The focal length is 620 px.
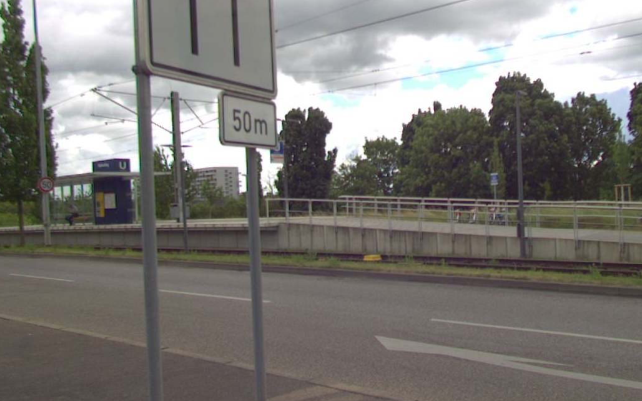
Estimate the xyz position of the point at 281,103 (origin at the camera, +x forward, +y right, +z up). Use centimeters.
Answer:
(445, -27, 67)

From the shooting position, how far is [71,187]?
3932cm

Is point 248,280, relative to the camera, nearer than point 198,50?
No

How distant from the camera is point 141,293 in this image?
461 inches

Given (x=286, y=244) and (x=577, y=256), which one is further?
(x=286, y=244)

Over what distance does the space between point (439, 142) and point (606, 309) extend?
1454 inches

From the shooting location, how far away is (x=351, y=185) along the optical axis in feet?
147

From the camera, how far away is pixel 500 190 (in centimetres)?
3795

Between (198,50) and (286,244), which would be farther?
(286,244)

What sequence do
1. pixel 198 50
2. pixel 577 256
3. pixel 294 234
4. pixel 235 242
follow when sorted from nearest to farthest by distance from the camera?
1. pixel 198 50
2. pixel 577 256
3. pixel 294 234
4. pixel 235 242

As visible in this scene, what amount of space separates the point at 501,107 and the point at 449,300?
117ft

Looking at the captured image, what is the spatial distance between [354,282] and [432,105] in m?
40.4

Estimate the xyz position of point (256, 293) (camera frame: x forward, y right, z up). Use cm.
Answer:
(1113, -112, -161)

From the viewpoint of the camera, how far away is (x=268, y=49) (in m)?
4.40

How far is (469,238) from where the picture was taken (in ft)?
61.7

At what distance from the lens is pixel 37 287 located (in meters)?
13.3

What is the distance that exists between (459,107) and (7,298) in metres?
39.3

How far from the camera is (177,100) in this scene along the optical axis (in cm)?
3178

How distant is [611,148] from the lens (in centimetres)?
4125

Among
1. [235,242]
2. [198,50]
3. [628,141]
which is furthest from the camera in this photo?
[628,141]

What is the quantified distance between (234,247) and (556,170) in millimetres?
26508

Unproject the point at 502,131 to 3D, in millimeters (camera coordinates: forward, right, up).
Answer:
(43704, 13005, 4806)

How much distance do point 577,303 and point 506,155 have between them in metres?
35.1
